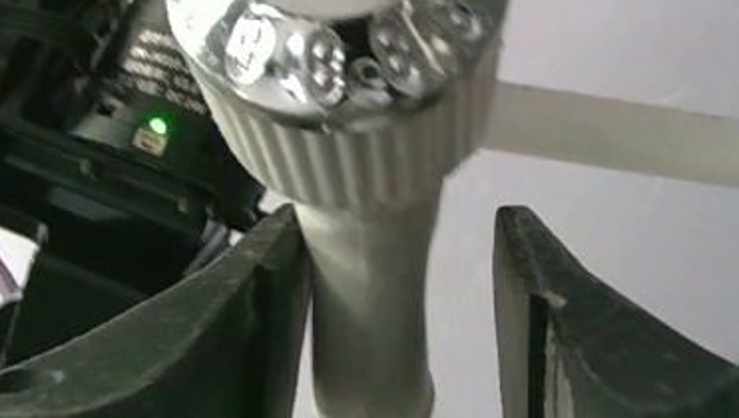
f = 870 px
(1) Compute the depth of the point at (x=377, y=371) in camera coordinates.
A) 67 millimeters
B) 132 millimeters
C) 262 millimeters
D) 34 millimeters
Solution: B)
(2) Of the two, the point at (x=399, y=156) and the point at (x=347, y=315), which one is farther back?
A) the point at (x=347, y=315)
B) the point at (x=399, y=156)
Solution: A)
(3) So how far away from us is the point at (x=582, y=104) in this picture?
A) 289 millimeters
B) 581 millimeters
Solution: A)
(4) Estimate the camera's range to the point at (x=64, y=215).
A) 167 millimeters
B) 234 millimeters
Solution: B)
(5) What's the as-the-crow-flies distance from the point at (x=526, y=116) to the point at (x=656, y=96)?
A) 232 millimeters
B) 367 millimeters
Solution: B)
(6) how far away is the point at (x=526, y=116) from the camera in this shot
A) 175 millimeters
B) 289 millimeters
Solution: B)
